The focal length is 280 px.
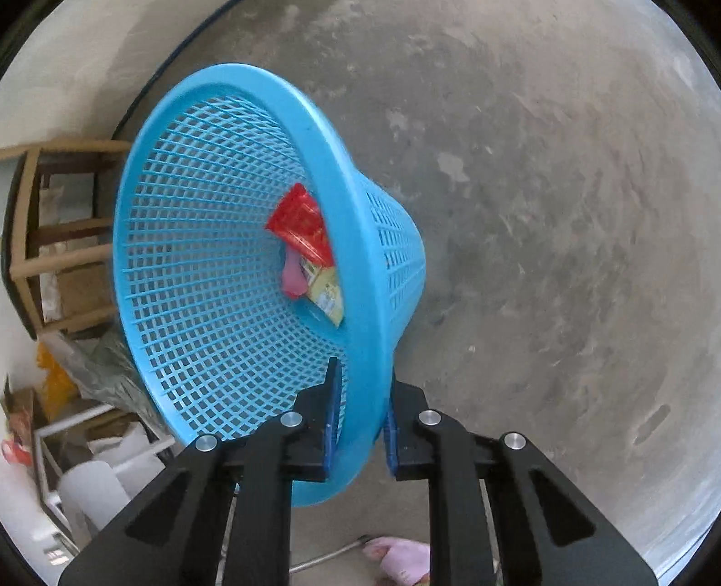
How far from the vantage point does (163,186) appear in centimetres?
16.2

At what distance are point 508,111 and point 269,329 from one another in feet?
1.00

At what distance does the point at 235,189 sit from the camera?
20.8 centimetres

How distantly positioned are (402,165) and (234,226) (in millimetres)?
169

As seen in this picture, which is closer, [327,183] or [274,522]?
[274,522]

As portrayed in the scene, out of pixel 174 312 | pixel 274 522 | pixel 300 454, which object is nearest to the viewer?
pixel 274 522

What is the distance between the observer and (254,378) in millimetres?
218

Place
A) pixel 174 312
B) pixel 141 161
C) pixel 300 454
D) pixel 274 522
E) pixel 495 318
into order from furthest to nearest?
pixel 495 318, pixel 174 312, pixel 141 161, pixel 300 454, pixel 274 522

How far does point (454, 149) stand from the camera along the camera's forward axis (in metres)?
0.23

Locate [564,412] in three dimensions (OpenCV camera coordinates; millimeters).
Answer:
(215, 124, 217)

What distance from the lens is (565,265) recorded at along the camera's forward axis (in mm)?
199

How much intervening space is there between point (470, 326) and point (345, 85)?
0.30 metres

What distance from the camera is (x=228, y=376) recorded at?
0.695 ft

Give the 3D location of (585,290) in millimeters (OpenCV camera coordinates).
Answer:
(203, -4, 193)

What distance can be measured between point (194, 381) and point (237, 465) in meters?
0.18

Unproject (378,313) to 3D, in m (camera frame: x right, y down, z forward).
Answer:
(0.005, 0.006, 0.076)

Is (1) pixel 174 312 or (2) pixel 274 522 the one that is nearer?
(2) pixel 274 522

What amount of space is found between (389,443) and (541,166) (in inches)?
9.73

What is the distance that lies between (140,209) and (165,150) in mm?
54

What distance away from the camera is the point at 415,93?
22.7cm

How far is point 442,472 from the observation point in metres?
0.06

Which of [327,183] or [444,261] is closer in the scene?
[327,183]

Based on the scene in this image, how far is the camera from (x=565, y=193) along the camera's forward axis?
18.6cm
